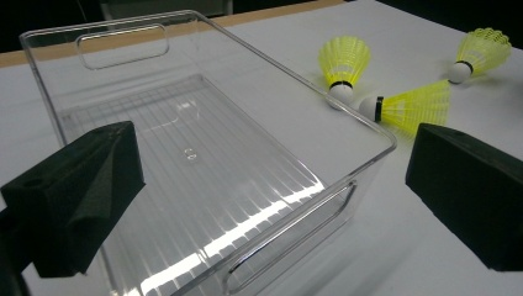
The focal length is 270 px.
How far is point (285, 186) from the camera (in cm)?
22.2
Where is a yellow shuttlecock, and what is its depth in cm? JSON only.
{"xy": [485, 46], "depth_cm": 36.9}
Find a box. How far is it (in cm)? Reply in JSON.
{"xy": [262, 160], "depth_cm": 24.1}
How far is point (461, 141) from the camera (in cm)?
7.4
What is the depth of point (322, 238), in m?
0.190
